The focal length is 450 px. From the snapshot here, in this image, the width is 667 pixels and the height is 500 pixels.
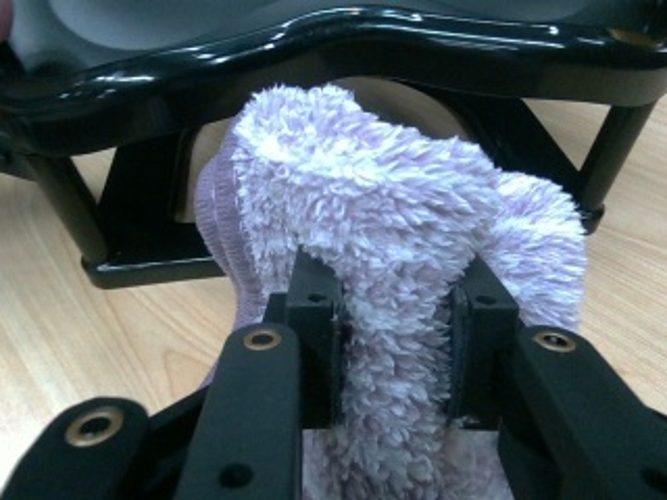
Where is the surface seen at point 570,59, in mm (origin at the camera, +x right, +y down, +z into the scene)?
(79, -64, 150)

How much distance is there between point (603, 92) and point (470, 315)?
0.130m

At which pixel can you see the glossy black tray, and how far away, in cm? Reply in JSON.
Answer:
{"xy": [344, 42], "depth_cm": 14.8}

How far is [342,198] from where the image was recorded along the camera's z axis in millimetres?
87

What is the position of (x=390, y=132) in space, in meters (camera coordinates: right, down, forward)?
(0.012, -0.025, 0.096)

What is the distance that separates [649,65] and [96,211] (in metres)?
0.228

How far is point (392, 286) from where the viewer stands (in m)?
0.085

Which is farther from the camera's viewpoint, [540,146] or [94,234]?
[540,146]

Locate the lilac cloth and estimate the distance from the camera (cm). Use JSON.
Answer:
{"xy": [386, 198], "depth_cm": 8.5}

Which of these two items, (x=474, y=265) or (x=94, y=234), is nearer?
(x=474, y=265)

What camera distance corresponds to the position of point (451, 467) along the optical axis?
0.301 ft

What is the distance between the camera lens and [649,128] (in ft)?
1.003

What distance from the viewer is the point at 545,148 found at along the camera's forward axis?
0.275m

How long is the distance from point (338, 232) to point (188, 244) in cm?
15.7

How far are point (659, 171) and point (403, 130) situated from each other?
259 millimetres

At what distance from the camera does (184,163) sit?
27.9cm

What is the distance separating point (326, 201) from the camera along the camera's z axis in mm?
89

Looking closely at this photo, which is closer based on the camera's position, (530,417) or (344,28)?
(530,417)

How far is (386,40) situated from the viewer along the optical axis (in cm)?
14.7
